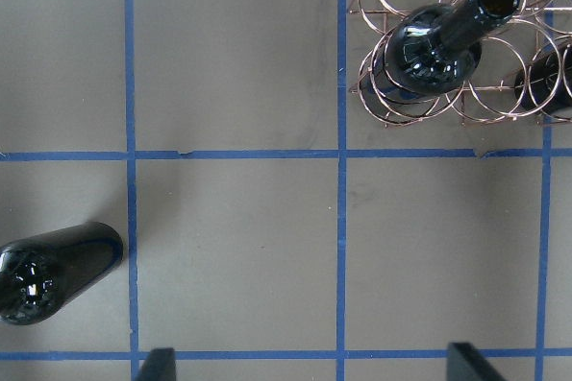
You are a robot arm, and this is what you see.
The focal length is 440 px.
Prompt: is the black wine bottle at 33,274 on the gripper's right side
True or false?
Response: False.

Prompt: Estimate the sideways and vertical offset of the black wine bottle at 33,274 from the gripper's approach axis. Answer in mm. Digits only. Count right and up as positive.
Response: (-208, -27)

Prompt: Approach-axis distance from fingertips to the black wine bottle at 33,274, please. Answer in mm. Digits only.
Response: 197

